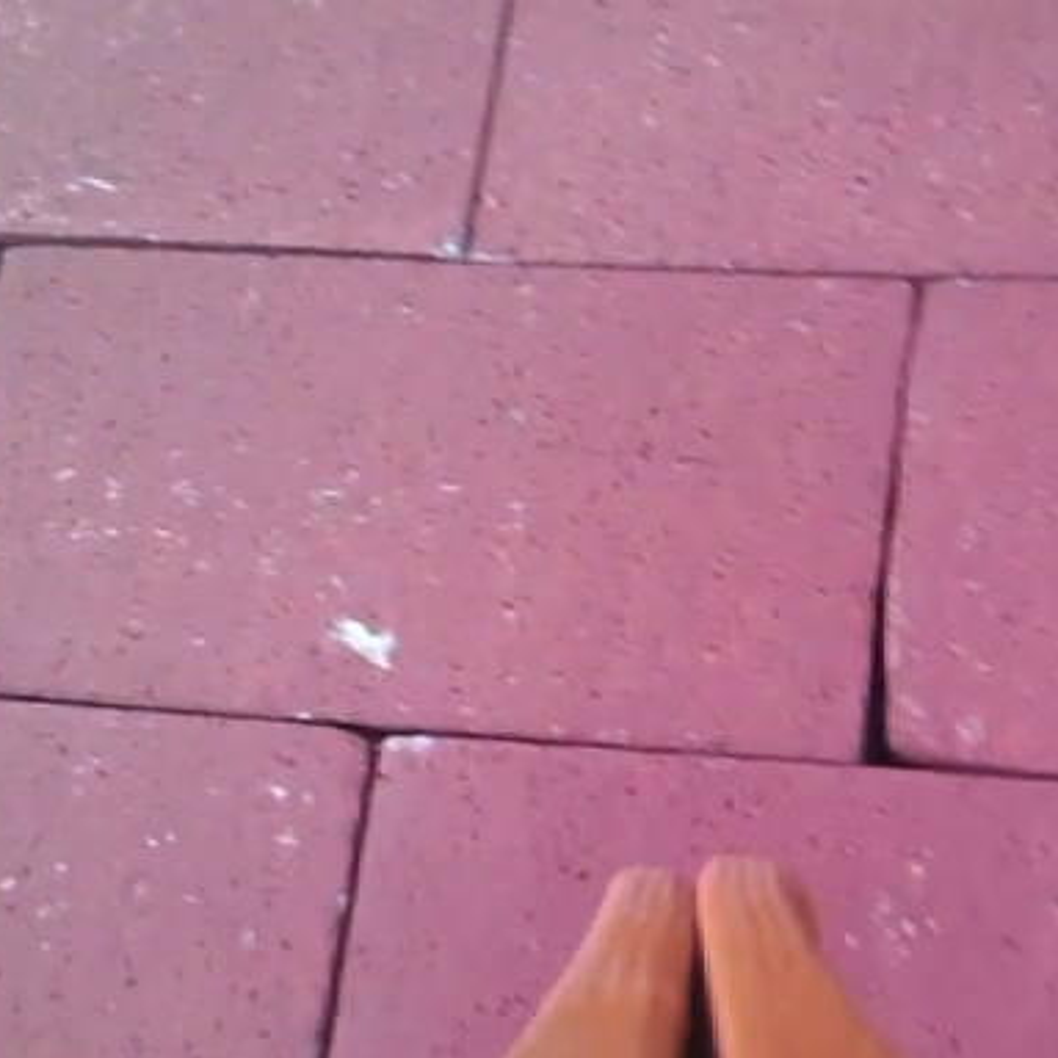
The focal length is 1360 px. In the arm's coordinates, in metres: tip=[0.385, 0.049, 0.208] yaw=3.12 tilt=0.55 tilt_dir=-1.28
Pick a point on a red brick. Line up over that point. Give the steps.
Red brick: at (874, 136)
Spot straight below the gripper: (840, 885)
Offset right in the image ≈ 0.006 m
Offset up in the image ≈ 0.178 m
Image right, in the arm's axes = (cos(yaw), sin(yaw)) = (cos(3.12), sin(3.12)) = (-1.000, 0.022)
Image up, in the arm's axes = (-sin(yaw), cos(yaw)) = (-0.022, -1.000)
Move = offset right · image right + offset up · image up = 0.006 · (-1.000, 0.022) + 0.178 · (-0.022, -1.000) = (-0.010, -0.178) m
Goal = tip + move = (0.385, 0.049) + (-0.010, -0.178) = (0.375, -0.129) m
Distance to move = √((-0.010)² + (-0.178)²) = 0.178 m
Lined up before the move (within 0.02 m)? 0.178 ≥ 0.02, so no
